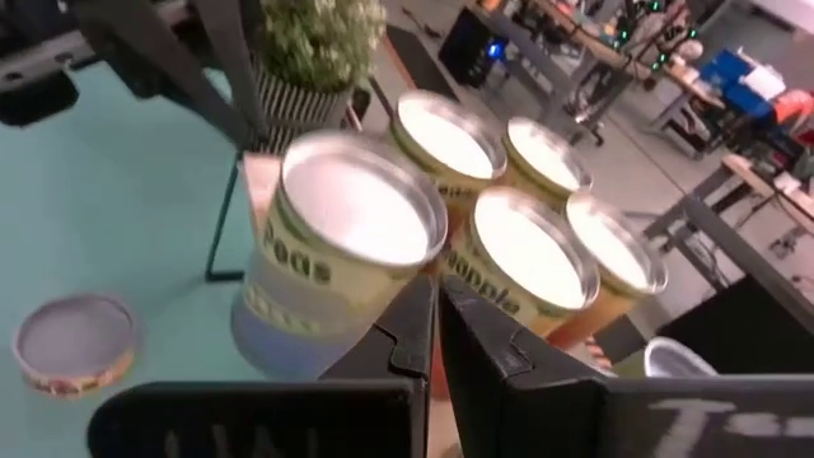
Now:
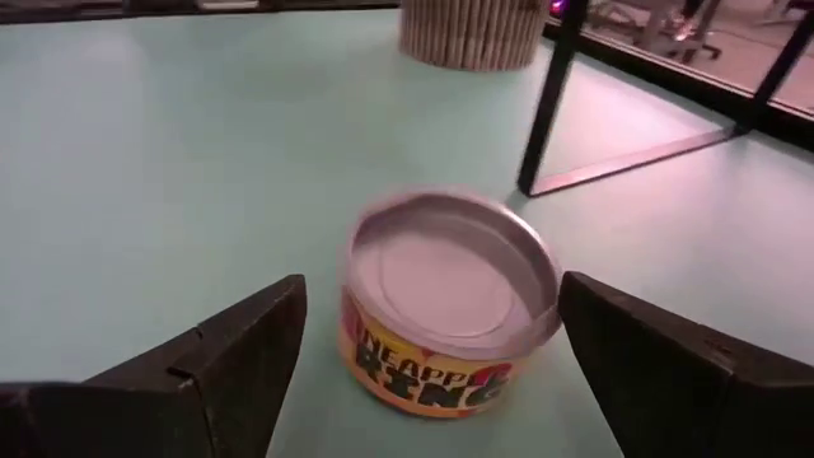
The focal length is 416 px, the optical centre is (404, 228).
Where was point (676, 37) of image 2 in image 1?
[575, 117]
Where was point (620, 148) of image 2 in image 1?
hidden
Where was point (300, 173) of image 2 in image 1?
[67, 226]
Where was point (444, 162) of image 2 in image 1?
[174, 241]
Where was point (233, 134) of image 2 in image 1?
[35, 176]
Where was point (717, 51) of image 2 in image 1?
[601, 141]
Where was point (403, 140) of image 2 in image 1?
[160, 215]
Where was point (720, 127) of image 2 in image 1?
hidden
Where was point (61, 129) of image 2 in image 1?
out of view
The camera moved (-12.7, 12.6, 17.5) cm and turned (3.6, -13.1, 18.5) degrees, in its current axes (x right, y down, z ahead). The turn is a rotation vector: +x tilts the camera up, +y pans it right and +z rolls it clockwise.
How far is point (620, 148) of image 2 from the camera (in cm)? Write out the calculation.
In image 1: hidden, so can't triangulate
Estimated depth ≈ 26.7 cm
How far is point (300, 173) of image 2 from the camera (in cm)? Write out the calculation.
In image 1: (67, 226)
Lens distortion: small
Without the rotation = (67, 226) rotated by (-3.6, 13.1, -18.5) degrees = (216, 330)
Parallax in y = 330 − 173 = 157 px
Pixels from centre = 330 − 228 = 102 px
Depth = (focal length × move down − pixels from centre × move ahead) / parallax = (416 × 12.6 − 102 × 17.5) / 157 = (5241.6 − 1785) / 157 = 3456.6 / 157 = 22.0 cm
